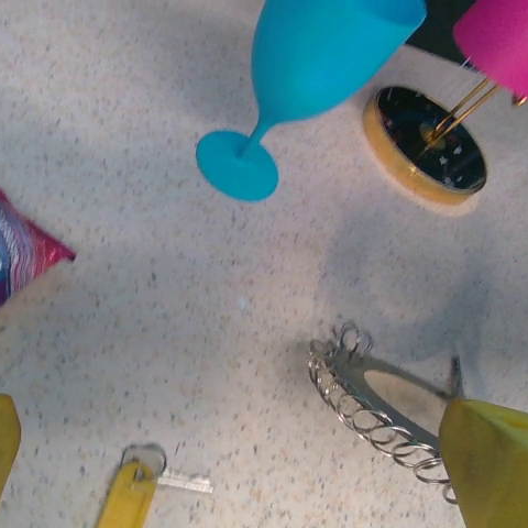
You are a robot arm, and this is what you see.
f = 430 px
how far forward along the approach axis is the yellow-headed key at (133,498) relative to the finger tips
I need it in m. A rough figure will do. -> Still 0.07 m.
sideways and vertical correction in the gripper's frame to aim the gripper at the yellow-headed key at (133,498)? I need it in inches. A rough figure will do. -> The sideways and vertical offset from the gripper's axis to the yellow-headed key at (133,498) is 2 in to the left and 5 in down.
